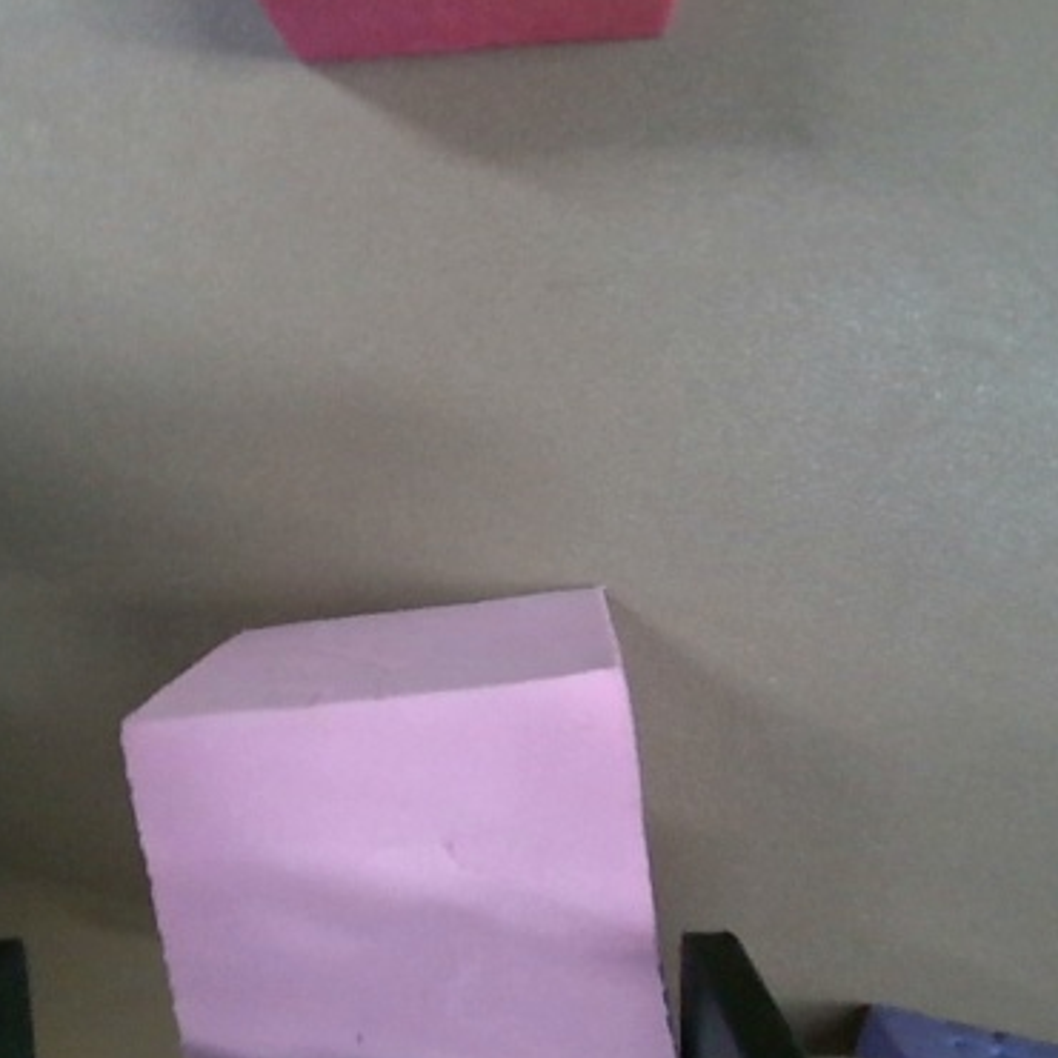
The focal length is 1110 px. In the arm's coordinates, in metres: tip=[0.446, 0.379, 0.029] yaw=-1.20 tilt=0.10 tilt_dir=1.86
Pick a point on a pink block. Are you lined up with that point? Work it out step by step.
Pink block: at (396, 902)
Where the gripper would land: (357, 950)
Offset right in the picture ≈ 0.009 m
Offset up in the picture ≈ 0.020 m
Picture right, in the arm's axes = (cos(yaw), sin(yaw)) = (cos(-1.20), sin(-1.20)) = (0.362, -0.932)
Picture up, in the arm's axes = (-sin(yaw), cos(yaw)) = (0.932, 0.362)
Move = offset right * picture right + offset up * picture up = 0.009 * (0.362, -0.932) + 0.020 * (0.932, 0.362) = (0.022, -0.001) m
New position = tip + move = (0.446, 0.379) + (0.022, -0.001) = (0.468, 0.378) m
Length of the move = sqrt(0.022^2 + (-0.001)^2) = 0.022 m
Lined up (within 0.02 m)? 0.022 >= 0.02, so no
